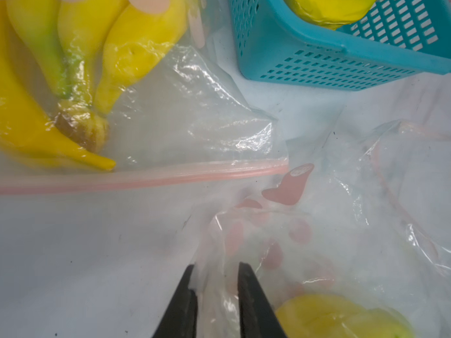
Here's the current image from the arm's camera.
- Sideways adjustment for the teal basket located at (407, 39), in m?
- Looks like 0.236 metres right.
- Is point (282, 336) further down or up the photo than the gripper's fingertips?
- Point (282, 336) is further down in the photo.
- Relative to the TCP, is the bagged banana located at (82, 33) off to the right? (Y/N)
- N
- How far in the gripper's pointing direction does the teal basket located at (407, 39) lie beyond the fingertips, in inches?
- Around 9.5 inches to go.
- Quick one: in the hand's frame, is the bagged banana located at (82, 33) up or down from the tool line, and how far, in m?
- Shift 0.089 metres up.
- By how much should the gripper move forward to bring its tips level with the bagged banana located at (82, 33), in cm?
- That'd be 7.1 centimetres.
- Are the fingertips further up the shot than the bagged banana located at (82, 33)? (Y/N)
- N.
